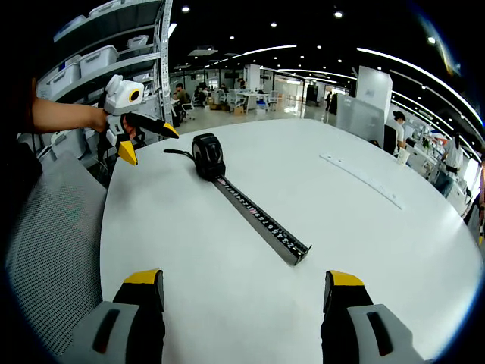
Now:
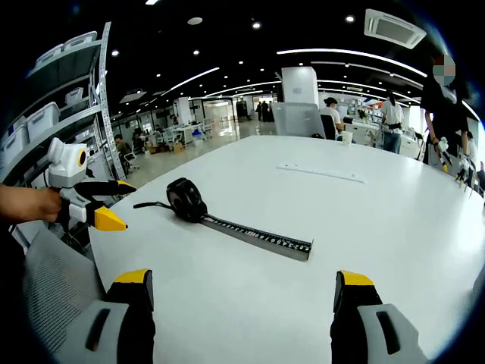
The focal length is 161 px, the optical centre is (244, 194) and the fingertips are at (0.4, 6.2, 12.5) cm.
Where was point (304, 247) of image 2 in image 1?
[298, 249]
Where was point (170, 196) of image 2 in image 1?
[194, 148]
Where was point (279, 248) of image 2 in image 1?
[272, 238]
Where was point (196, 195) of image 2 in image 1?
[216, 153]
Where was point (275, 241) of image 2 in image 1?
[272, 229]
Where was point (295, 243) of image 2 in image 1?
[291, 241]
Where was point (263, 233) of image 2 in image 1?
[265, 215]
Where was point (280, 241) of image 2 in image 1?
[277, 231]
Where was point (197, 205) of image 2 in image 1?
[215, 163]
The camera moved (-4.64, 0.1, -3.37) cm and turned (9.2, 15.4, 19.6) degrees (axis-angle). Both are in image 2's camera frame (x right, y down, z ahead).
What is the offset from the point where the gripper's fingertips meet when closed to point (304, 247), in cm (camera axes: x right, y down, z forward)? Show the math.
Same point in image 1: (298, 249)
Lens distortion: small
Without the rotation = (298, 249) rotated by (-9.2, -15.4, -19.6) degrees = (275, 260)
Parallax in x = 275 - 304 = -29 px
Pixels from centre = 275 - 244 = 31 px
Depth = (focal length * move right - pixels from centre * move ahead) / parallax = (161 * (-4.64) - 31 * (-3.37)) / (-29) = (-747.04 - (-104.47)) / (-29) = -642.57 / (-29) = 22.2 cm
Right of the camera: about 9.1 cm
Down from the camera: about 8.0 cm
From the fingertips = (right, down, depth) - fingertips = (9.1, 8.0, 22.2) - (0.4, 6.2, 12.5) = (8.7, 1.8, 9.7) cm
Would closing now pinch that exact spot? no
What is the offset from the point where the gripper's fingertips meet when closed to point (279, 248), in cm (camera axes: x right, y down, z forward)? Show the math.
Same point in image 1: (272, 238)
Lens distortion: small
Without the rotation = (272, 238) rotated by (-9.2, -15.4, -19.6) degrees = (248, 260)
Parallax in x = 248 - 279 = -31 px
Pixels from centre = 248 - 244 = 4 px
Depth = (focal length * move right - pixels from centre * move ahead) / parallax = (161 * (-4.64) - 4 * (-3.37)) / (-31) = (-747.04 - (-13.48)) / (-31) = -733.56 / (-31) = 23.7 cm
Right of the camera: about 5.4 cm
Down from the camera: about 8.5 cm
From the fingertips = (right, down, depth) - fingertips = (5.4, 8.5, 23.7) - (0.4, 6.2, 12.5) = (5.0, 2.3, 11.2) cm
Would closing now pinch that exact spot? no
